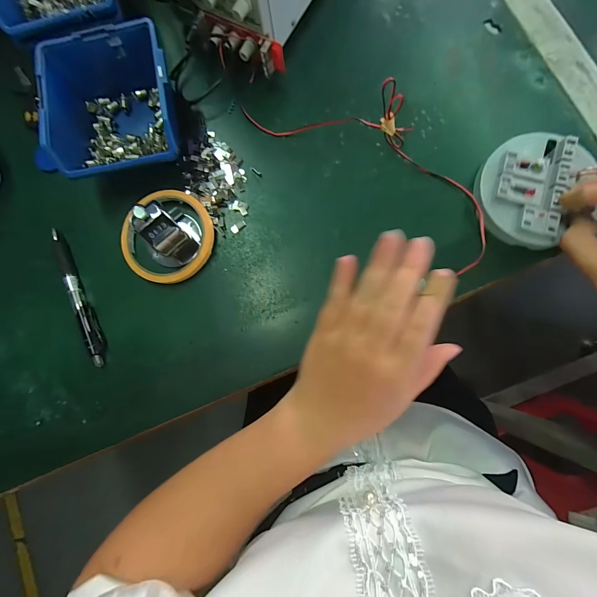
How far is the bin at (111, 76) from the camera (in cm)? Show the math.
Opposite edges: (107, 24), (106, 172)
Physical size across the line of sight ≈ 14.1 cm
Size in pixels = √((107 − 106)² + (172 − 24)²) = 148 px
Focal length ≈ 310 px
Distance = focal length × physical size / size in pixels = 310 × 14.1 / 148 = 29.5 cm
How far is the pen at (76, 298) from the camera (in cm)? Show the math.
Opposite edges: (56, 229), (103, 366)
Physical size across the line of sight ≈ 14.0 cm
Size in pixels = √((103 − 56)² + (366 − 229)²) = 145 px
Distance = focal length × physical size / size in pixels = 310 × 14.0 / 145 = 29.9 cm
